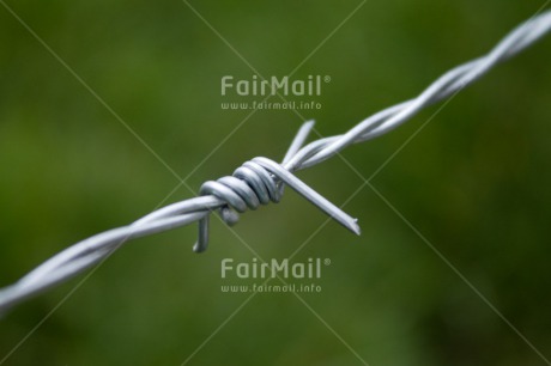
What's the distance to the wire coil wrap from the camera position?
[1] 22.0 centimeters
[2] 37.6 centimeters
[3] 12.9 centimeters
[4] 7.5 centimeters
[1] 22.0 centimeters
